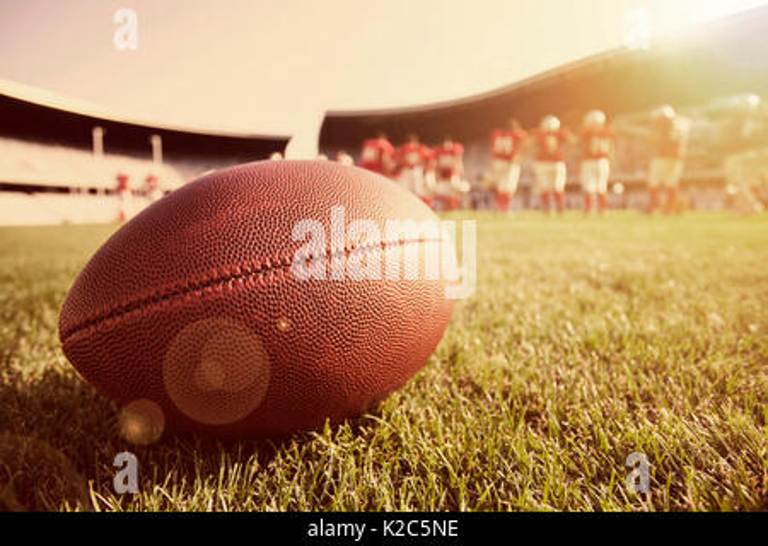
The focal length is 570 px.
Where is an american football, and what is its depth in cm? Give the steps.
Location: (248, 304)
Edge pixels: (60, 331), (439, 277)
Apparent size = sqrt((439 - 60)^2 + (331 - 277)^2) = 383 px
Real size: about 24.0 cm
Depth = focal length * real size / apparent size = 570 * 24.0 / 383 = 35.7 cm
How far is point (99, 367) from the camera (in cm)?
35.9
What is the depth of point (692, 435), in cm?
38.0
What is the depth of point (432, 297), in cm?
42.2
